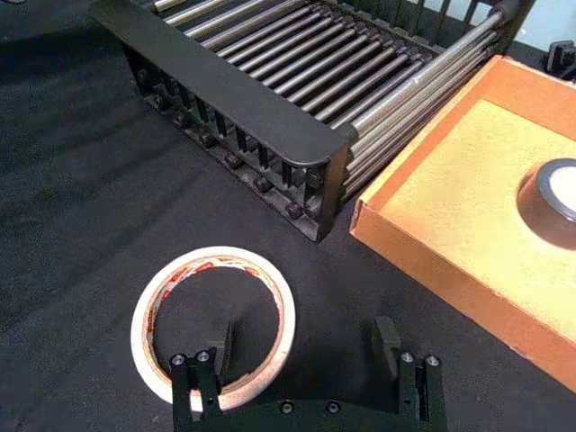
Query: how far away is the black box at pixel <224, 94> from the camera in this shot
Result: 7.4 inches
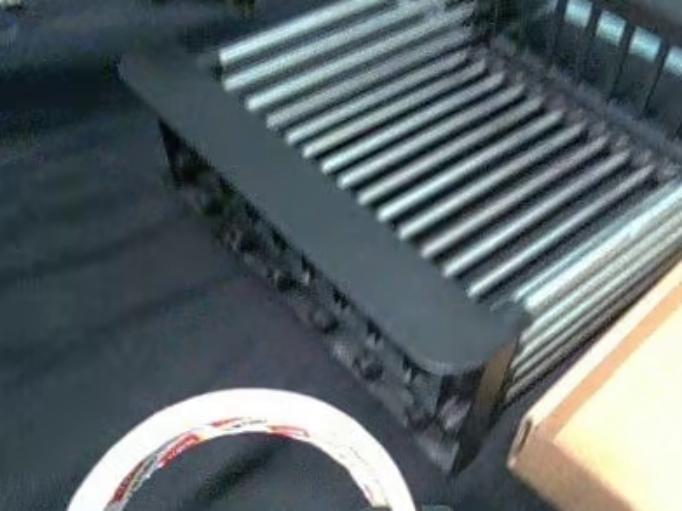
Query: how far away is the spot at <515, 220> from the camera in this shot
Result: 13.7 inches
